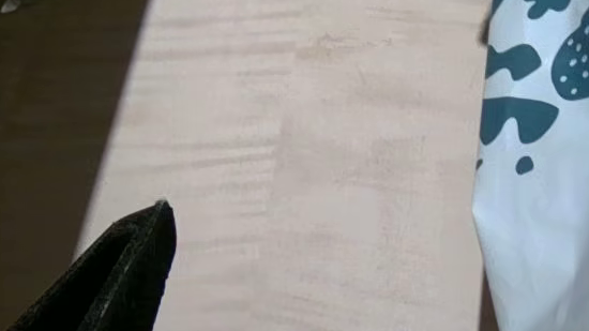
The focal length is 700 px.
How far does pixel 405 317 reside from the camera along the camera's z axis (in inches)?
9.85

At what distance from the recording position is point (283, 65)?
32.4 centimetres

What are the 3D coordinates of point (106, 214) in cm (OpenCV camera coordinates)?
(-7.7, 2.1, 30.1)

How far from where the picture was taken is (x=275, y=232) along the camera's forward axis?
280 mm

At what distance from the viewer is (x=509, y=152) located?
148 millimetres

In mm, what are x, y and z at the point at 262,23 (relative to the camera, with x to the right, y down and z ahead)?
(-13, -65, 339)

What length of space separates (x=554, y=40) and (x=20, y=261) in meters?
0.232

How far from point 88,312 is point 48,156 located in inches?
9.43

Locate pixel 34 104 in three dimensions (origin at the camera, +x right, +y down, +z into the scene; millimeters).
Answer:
(-117, -26, 341)

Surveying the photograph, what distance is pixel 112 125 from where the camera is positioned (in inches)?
12.81

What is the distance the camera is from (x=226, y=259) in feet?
0.913

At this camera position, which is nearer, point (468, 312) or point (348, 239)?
point (468, 312)

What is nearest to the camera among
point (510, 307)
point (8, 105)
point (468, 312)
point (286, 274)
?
point (510, 307)

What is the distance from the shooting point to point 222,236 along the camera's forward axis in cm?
28.4

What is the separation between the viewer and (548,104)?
0.147 metres

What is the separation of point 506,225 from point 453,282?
0.384 feet

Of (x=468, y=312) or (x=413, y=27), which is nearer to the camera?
(x=468, y=312)

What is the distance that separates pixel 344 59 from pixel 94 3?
0.132 metres

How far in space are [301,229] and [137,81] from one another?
0.369 feet

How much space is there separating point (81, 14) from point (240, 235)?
0.502ft

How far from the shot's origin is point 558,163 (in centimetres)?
13.9

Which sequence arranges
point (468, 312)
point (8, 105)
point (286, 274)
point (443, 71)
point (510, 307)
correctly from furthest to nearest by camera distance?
point (8, 105)
point (443, 71)
point (286, 274)
point (468, 312)
point (510, 307)

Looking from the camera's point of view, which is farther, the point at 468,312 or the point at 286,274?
the point at 286,274
